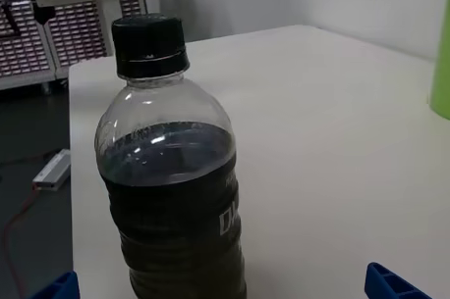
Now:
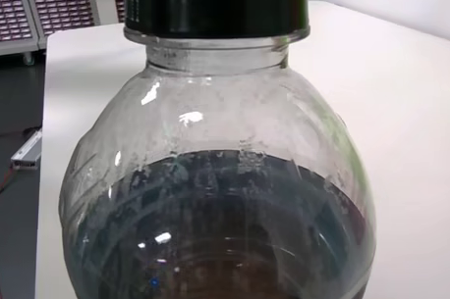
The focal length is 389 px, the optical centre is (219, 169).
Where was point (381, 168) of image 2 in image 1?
[325, 154]
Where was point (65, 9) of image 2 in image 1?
[79, 41]
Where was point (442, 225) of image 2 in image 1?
[360, 190]
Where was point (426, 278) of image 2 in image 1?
[340, 221]
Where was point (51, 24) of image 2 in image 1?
[67, 56]
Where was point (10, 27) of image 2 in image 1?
[29, 61]
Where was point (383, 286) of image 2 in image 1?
[309, 227]
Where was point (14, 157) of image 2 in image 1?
[35, 179]
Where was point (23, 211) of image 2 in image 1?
[45, 228]
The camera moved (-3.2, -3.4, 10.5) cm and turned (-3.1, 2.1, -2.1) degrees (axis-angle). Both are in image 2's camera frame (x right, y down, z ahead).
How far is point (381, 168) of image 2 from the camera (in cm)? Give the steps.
Same point in image 1: (325, 154)
Lens distortion: small
Without the rotation = (325, 154) rotated by (3.1, -2.1, 2.1) degrees = (311, 137)
Disparity in x = 311 − 381 = -70 px
Pixels from centre = 311 − 219 = 92 px
Depth = (focal length × move right − pixels from centre × move ahead) ÷ disparity = (389 × (-3.2) − 92 × 10.5) ÷ (-70) = (-1244.8 − 966) ÷ (-70) = -2210.8 ÷ (-70) = 31.6 cm
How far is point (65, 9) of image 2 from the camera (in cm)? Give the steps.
Same point in image 1: (79, 41)
Lens distortion: small
Without the rotation = (79, 41) rotated by (3.1, -2.1, 2.1) degrees = (65, 10)
Disparity in y = 10 − 9 = 1 px, too small to triangulate
Depth by eye ≈ 293.7 cm
